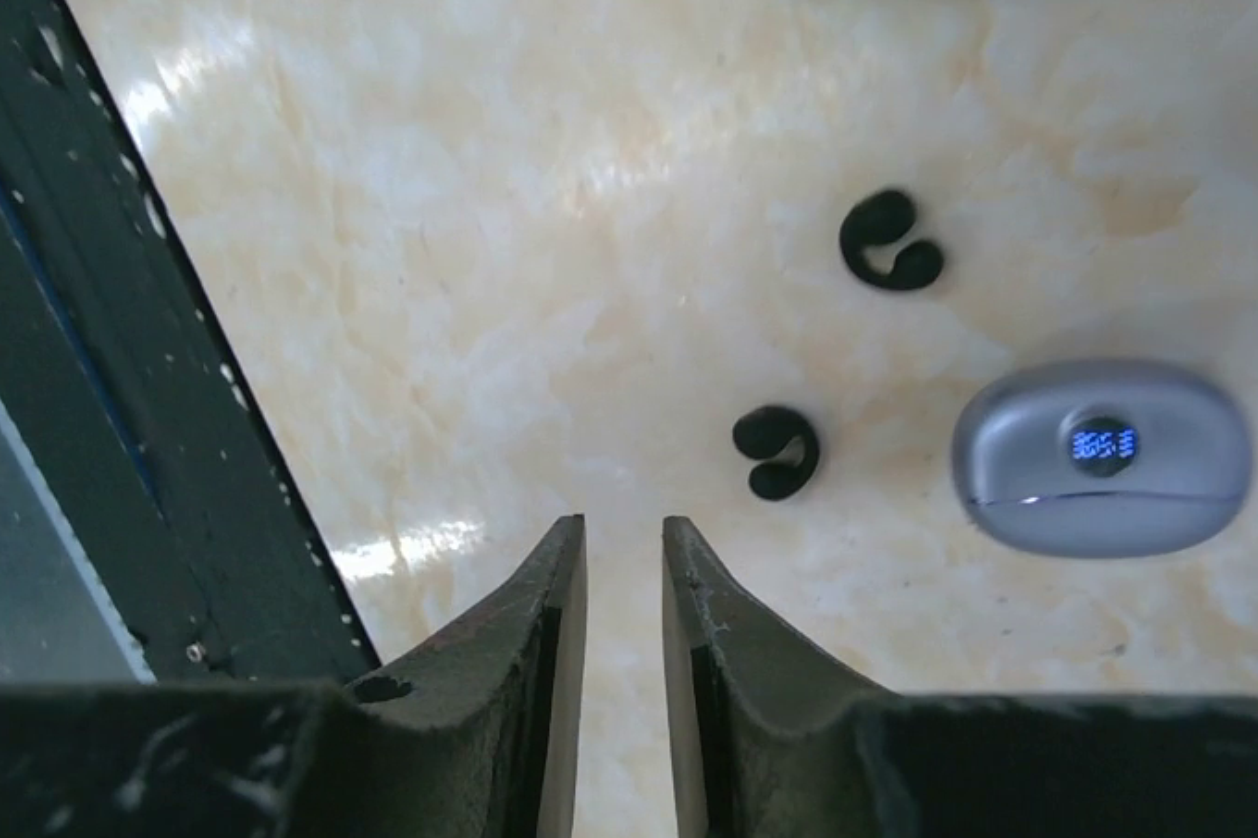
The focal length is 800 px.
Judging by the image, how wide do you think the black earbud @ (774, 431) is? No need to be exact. 2 cm
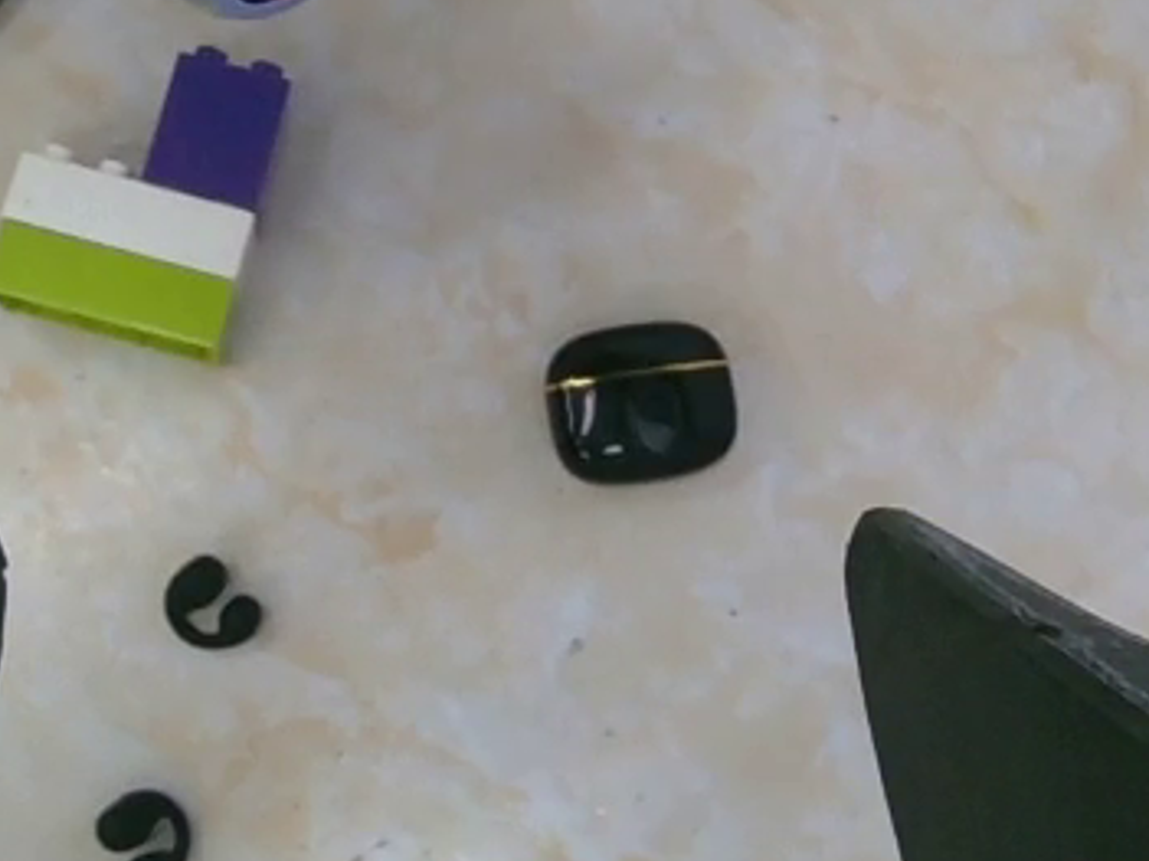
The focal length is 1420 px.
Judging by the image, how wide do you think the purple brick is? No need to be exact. 3 cm
